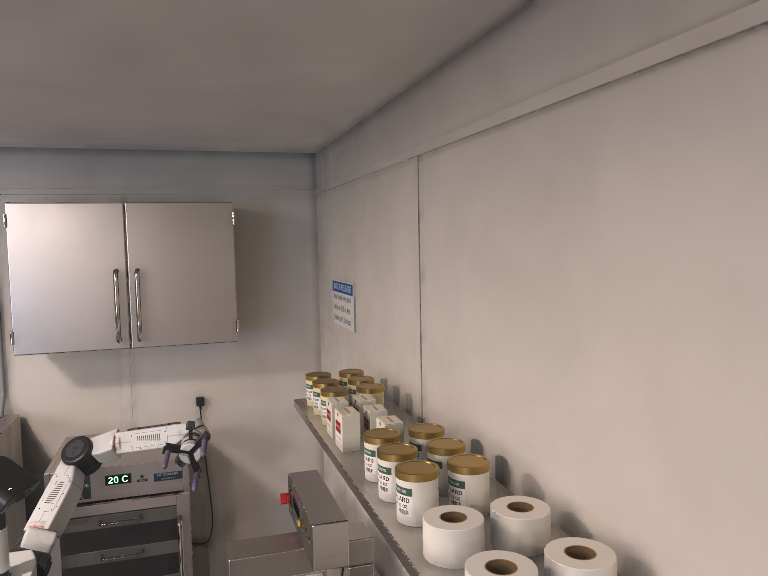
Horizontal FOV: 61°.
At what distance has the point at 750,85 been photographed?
2.312ft

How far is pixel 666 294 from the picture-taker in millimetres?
841

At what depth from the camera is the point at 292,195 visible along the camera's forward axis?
2967 millimetres

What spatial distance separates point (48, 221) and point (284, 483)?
5.020 feet

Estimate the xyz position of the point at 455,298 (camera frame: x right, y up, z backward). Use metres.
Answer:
(0.164, -0.024, -1.500)

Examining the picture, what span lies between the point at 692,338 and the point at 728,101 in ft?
0.918

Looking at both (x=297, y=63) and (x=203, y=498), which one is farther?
(x=203, y=498)

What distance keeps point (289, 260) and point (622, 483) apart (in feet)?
7.280

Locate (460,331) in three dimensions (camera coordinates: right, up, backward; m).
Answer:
(0.173, -0.099, -1.480)

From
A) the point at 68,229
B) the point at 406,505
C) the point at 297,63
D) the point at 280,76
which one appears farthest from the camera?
the point at 68,229

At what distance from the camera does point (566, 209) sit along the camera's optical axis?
1.052m

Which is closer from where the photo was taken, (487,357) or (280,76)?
(487,357)

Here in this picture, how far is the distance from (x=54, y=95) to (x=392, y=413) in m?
1.268

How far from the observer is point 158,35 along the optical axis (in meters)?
1.272

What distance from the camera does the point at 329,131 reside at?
241.2 cm

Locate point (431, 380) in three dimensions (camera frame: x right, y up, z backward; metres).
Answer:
(0.122, -0.237, -1.670)

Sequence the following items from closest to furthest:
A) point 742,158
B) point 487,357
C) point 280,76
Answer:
point 742,158, point 487,357, point 280,76

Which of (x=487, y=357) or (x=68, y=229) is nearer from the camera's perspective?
(x=487, y=357)

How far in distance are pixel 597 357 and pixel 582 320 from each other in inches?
2.56

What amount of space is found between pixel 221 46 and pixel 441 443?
36.38 inches

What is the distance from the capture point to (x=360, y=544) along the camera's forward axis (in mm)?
1918

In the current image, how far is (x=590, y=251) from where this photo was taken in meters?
0.994

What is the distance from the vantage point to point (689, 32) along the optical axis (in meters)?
0.777
